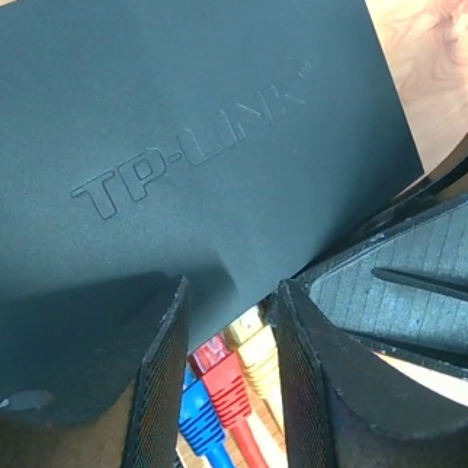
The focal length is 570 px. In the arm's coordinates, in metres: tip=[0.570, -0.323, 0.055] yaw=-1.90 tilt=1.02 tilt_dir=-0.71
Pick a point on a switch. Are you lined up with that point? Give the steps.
Switch: pixel (125, 151)
Going straight down, the gripper lands at: (211, 288)
Gap right in the image ≈ -0.027 m
Gap up in the image ≈ 0.035 m
Image right, in the arm's axes = (cos(yaw), sin(yaw)) = (cos(-1.90), sin(-1.90)) = (-0.323, -0.946)
Image up, in the arm's axes = (-sin(yaw), cos(yaw)) = (0.946, -0.323)
Move = gap right * image right + gap up * image up = -0.027 * (-0.323, -0.946) + 0.035 * (0.946, -0.323) = (0.042, 0.014) m
Target = tip + move = (0.570, -0.323) + (0.042, 0.014) = (0.612, -0.309) m
Distance to move = sqrt(0.042^2 + 0.014^2) = 0.044 m
Lined up (within 0.02 m)? 0.044 >= 0.02, so no
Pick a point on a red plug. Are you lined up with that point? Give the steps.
Red plug: pixel (223, 372)
Going straight down, the gripper lands at: (211, 288)
Gap right in the image ≈ 0.010 m
Gap up in the image ≈ -0.027 m
Image right, in the arm's axes = (cos(yaw), sin(yaw)) = (cos(-1.90), sin(-1.90)) = (-0.323, -0.946)
Image up, in the arm's axes = (-sin(yaw), cos(yaw)) = (0.946, -0.323)
Move = gap right * image right + gap up * image up = 0.010 * (-0.323, -0.946) + (-0.027) * (0.946, -0.323) = (-0.029, -0.001) m
Target = tip + move = (0.570, -0.323) + (-0.029, -0.001) = (0.541, -0.324) m
Distance to move = sqrt((-0.029)^2 + (-0.001)^2) = 0.029 m
Lined up (within 0.02 m)? 0.029 >= 0.02, so no
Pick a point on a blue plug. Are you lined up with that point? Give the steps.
Blue plug: pixel (198, 413)
Going straight down, the gripper lands at: (211, 288)
Gap right in the image ≈ 0.002 m
Gap up in the image ≈ -0.038 m
Image right, in the arm's axes = (cos(yaw), sin(yaw)) = (cos(-1.90), sin(-1.90)) = (-0.323, -0.946)
Image up, in the arm's axes = (-sin(yaw), cos(yaw)) = (0.946, -0.323)
Move = gap right * image right + gap up * image up = 0.002 * (-0.323, -0.946) + (-0.038) * (0.946, -0.323) = (-0.037, 0.010) m
Target = tip + move = (0.570, -0.323) + (-0.037, 0.010) = (0.533, -0.313) m
Distance to move = sqrt((-0.037)^2 + 0.010^2) = 0.038 m
Lined up (within 0.02 m)? 0.038 >= 0.02, so no
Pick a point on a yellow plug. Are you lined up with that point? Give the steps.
Yellow plug: pixel (250, 329)
Going straight down, the gripper lands at: (211, 288)
Gap right in the image ≈ 0.030 m
Gap up in the image ≈ -0.017 m
Image right, in the arm's axes = (cos(yaw), sin(yaw)) = (cos(-1.90), sin(-1.90)) = (-0.323, -0.946)
Image up, in the arm's axes = (-sin(yaw), cos(yaw)) = (0.946, -0.323)
Move = gap right * image right + gap up * image up = 0.030 * (-0.323, -0.946) + (-0.017) * (0.946, -0.323) = (-0.026, -0.023) m
Target = tip + move = (0.570, -0.323) + (-0.026, -0.023) = (0.544, -0.346) m
Distance to move = sqrt((-0.026)^2 + (-0.023)^2) = 0.035 m
Lined up (within 0.02 m)? 0.035 >= 0.02, so no
